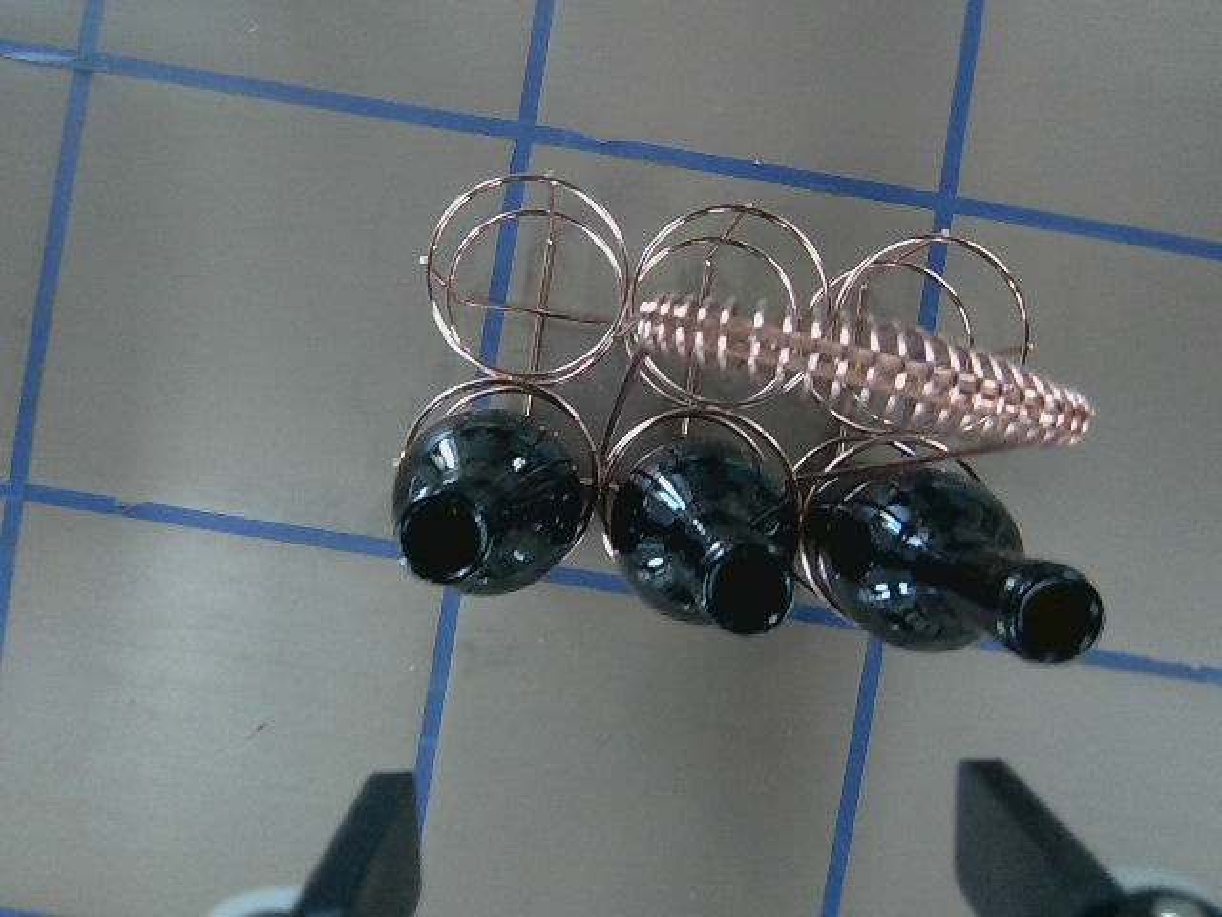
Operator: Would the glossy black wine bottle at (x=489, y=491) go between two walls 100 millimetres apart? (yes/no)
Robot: yes
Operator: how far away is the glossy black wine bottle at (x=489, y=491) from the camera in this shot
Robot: 25.0 centimetres
